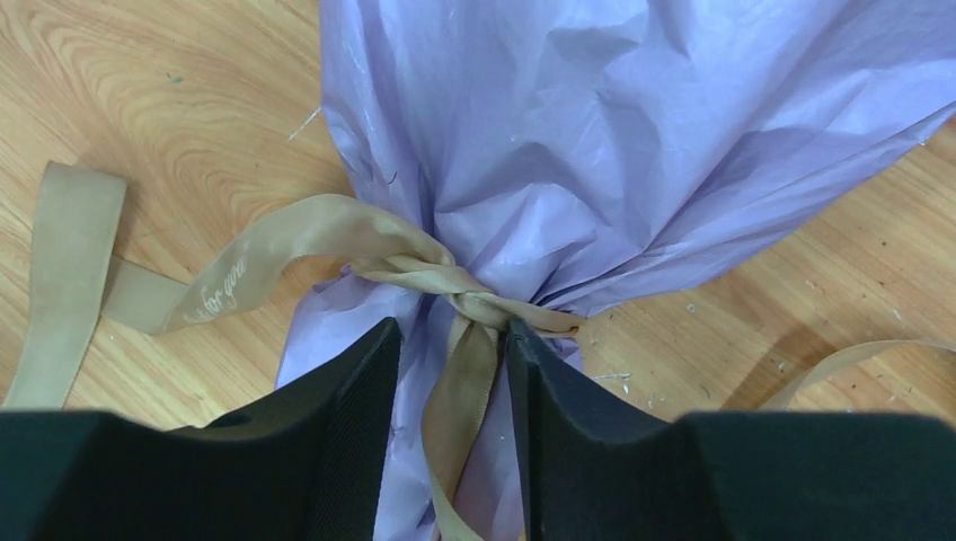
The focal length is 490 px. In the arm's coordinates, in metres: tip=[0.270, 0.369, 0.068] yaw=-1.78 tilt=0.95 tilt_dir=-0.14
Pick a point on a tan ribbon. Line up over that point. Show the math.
Tan ribbon: at (304, 231)
Where the gripper would land: (454, 331)
Gap right in the image ~ -0.040 m
Gap up in the image ~ 0.028 m
Image right, in the arm's axes = (cos(yaw), sin(yaw)) = (cos(-1.78), sin(-1.78)) = (-0.208, -0.978)
Image up, in the arm's axes = (-sin(yaw), cos(yaw)) = (0.978, -0.208)
Move = gap right * image right + gap up * image up = -0.040 * (-0.208, -0.978) + 0.028 * (0.978, -0.208) = (0.036, 0.033) m
Target = tip + move = (0.270, 0.369) + (0.036, 0.033) = (0.306, 0.402) m
Length of the move = sqrt(0.036**2 + 0.033**2) = 0.049 m
Already lined up (within 0.02 m)? 0.049 >= 0.02, so no
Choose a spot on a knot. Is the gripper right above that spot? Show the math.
Knot: at (479, 304)
Where the gripper would land: (454, 331)
Gap right in the image ~ 0.008 m
Gap up in the image ~ 0.008 m
Image right, in the arm's axes = (cos(yaw), sin(yaw)) = (cos(-1.78), sin(-1.78)) = (-0.208, -0.978)
Image up, in the arm's axes = (-sin(yaw), cos(yaw)) = (0.978, -0.208)
Move = gap right * image right + gap up * image up = 0.008 * (-0.208, -0.978) + 0.008 * (0.978, -0.208) = (0.006, -0.009) m
Target = tip + move = (0.270, 0.369) + (0.006, -0.009) = (0.276, 0.360) m
Length of the move = sqrt(0.006**2 + (-0.009)**2) = 0.011 m
Lined up (within 0.02 m)? 0.011 < 0.02, so yes
